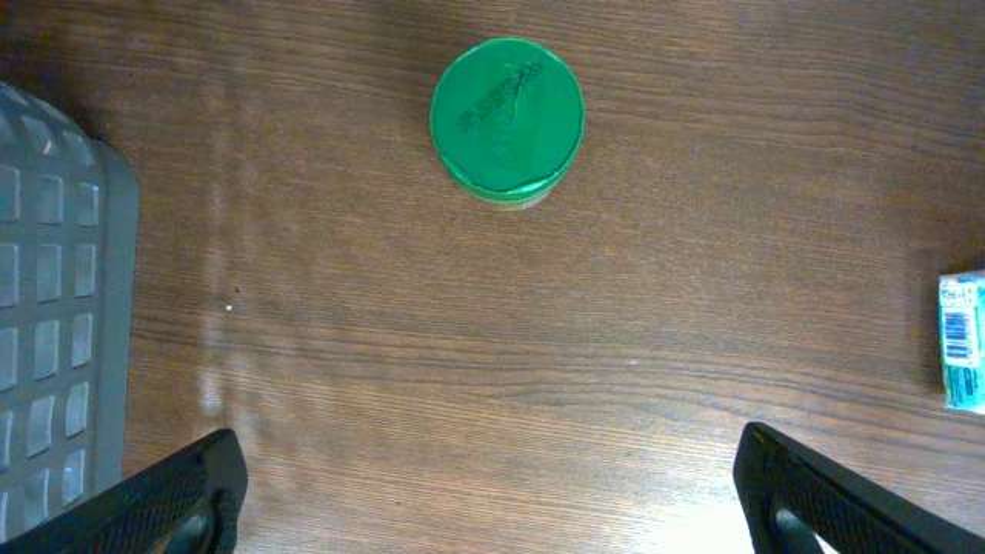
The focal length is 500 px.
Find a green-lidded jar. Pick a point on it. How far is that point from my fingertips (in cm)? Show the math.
Where the fingertips would meet: pixel (488, 454), depth ≈ 9.5 cm
Green-lidded jar: pixel (508, 106), depth ≈ 21.0 cm
Forward = object depth − fingertip depth = 21.0 − 9.5 = 11.5 cm
Right of the fingertips ≈ 0.7 cm
Down from the fingertips ≈ -10.6 cm
Straight-line distance = √(forward² + right² + down²) = √(11.5² + 0.7² + (-10.6)²) = 15.7 cm
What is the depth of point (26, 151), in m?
0.216
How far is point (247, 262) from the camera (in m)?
0.305
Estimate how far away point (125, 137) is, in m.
0.304
